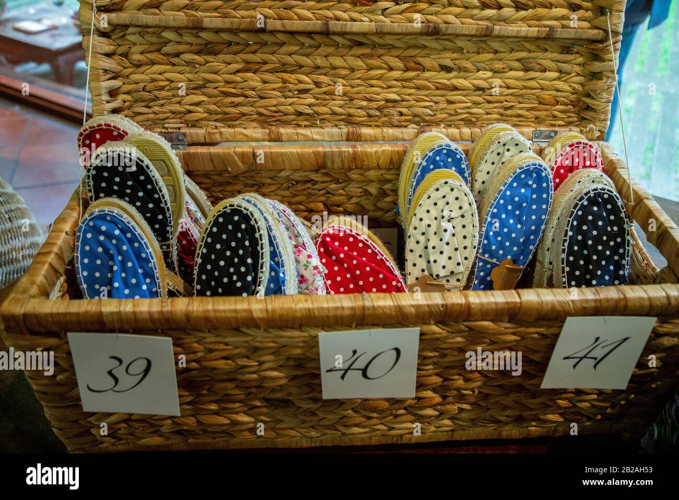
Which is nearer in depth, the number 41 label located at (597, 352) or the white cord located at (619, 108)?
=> the number 41 label
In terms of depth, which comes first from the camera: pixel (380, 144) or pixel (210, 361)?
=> pixel (210, 361)
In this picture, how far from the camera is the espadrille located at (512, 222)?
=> 103.5 cm
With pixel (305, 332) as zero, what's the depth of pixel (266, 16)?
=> 29.4 cm
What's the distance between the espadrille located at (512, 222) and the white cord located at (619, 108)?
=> 24.4 cm
